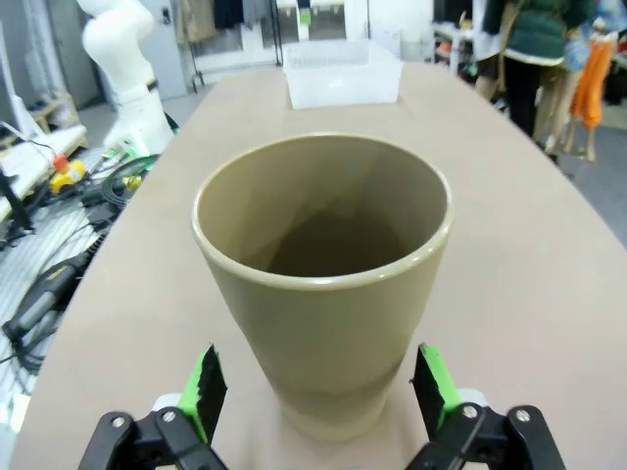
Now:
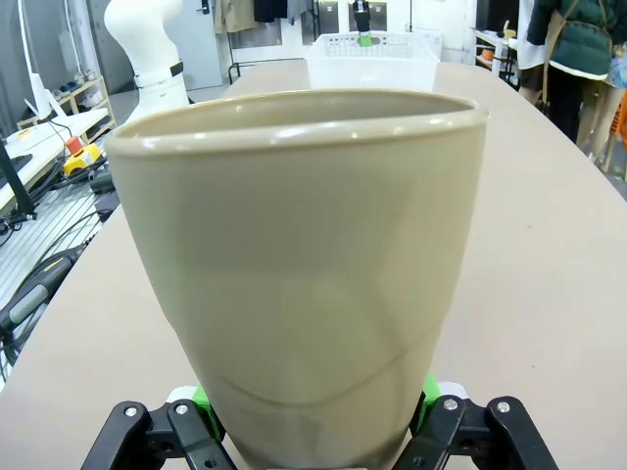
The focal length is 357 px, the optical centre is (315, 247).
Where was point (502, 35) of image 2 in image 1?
[459, 27]
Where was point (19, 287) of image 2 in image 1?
[23, 299]
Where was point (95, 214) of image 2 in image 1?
[89, 226]
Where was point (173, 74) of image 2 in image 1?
[149, 91]
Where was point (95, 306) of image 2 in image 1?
[119, 295]
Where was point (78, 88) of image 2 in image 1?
[47, 107]
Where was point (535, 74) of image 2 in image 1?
[491, 64]
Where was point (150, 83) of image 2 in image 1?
[129, 100]
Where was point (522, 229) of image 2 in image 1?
[467, 204]
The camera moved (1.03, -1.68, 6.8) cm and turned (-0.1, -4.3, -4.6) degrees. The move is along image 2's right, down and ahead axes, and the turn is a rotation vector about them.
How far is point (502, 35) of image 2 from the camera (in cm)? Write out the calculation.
Same point in image 1: (459, 27)
Lens distortion: too large to triangulate
Depth ≈ 229.3 cm
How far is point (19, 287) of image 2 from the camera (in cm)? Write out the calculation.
Same point in image 1: (23, 299)
Lens distortion: too large to triangulate
Depth ≈ 45.0 cm
